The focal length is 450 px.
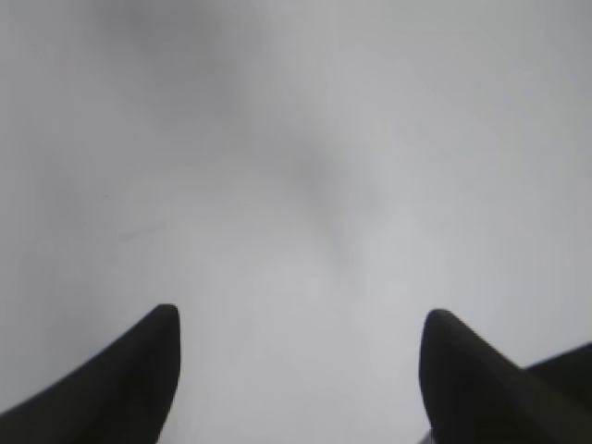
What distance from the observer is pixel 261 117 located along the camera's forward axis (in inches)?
8.85

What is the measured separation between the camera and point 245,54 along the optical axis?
0.221 metres

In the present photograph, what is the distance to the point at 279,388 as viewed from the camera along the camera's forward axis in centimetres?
24.1

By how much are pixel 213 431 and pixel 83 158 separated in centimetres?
15.7

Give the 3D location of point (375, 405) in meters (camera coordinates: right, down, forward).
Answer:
(0.042, 0.105, 0.241)

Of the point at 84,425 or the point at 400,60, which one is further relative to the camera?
the point at 400,60

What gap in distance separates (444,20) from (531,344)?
0.551 ft

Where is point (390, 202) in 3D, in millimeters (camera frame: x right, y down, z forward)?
(48, -3, 228)

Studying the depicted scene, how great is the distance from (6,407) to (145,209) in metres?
0.133

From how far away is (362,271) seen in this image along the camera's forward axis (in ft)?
0.764

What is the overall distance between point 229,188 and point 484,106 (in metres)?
0.131

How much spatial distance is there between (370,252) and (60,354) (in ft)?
0.559

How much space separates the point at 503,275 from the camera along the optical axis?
23.2 cm

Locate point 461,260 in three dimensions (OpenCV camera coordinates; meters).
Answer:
(0.084, 0.027, 0.231)

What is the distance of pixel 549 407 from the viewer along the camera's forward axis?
0.073m

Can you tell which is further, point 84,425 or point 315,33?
point 315,33

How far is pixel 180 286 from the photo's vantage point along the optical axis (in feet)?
0.773

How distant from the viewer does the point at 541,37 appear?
21.7 centimetres

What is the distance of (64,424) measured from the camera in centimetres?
6.7

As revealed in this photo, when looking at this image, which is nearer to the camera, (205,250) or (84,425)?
(84,425)

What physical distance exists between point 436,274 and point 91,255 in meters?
0.177
